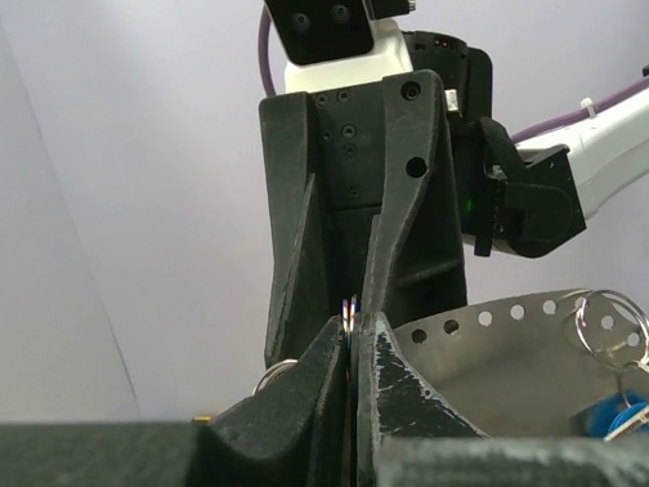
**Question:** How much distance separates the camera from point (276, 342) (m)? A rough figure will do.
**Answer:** Approx. 0.16 m

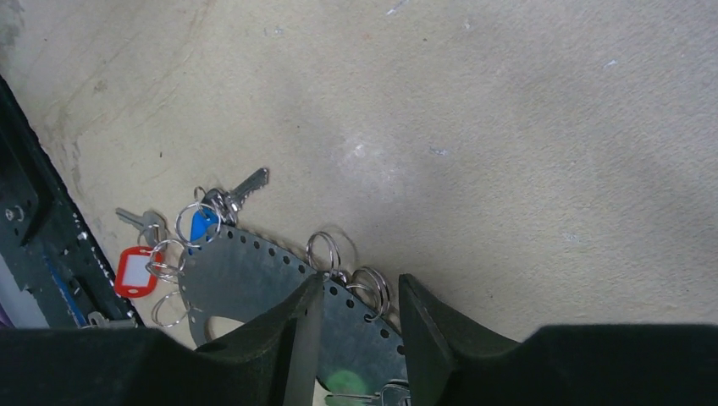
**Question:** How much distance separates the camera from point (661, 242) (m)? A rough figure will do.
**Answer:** Approx. 0.11 m

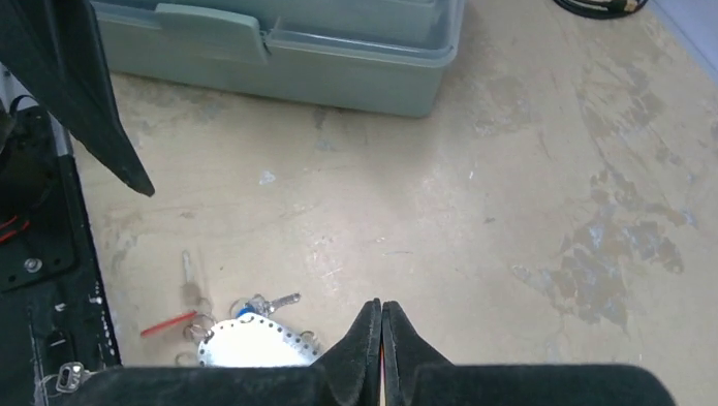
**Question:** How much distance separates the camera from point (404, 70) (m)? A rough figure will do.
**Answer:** Approx. 0.41 m

